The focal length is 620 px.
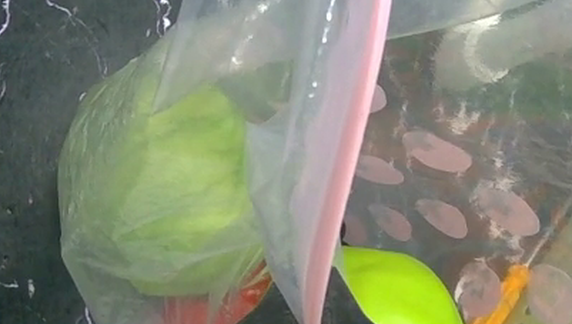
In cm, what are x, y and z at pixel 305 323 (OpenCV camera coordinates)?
(0.3, 2.7, 10.2)

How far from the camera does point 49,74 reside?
0.329m

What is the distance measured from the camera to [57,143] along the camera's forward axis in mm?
327

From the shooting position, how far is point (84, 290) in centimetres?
31.8

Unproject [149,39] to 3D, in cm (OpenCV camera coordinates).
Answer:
(-7.4, -6.6, 34.7)

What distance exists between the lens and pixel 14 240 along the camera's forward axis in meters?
0.316

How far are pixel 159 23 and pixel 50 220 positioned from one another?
0.397 ft

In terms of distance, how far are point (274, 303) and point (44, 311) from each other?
0.244 metres

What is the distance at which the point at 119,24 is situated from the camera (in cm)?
34.3

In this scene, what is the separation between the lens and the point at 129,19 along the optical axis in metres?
0.345

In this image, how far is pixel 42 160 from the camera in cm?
32.4

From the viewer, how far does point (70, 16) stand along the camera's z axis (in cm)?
33.5

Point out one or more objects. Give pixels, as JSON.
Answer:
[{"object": "cabbage", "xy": [156, 183]}]
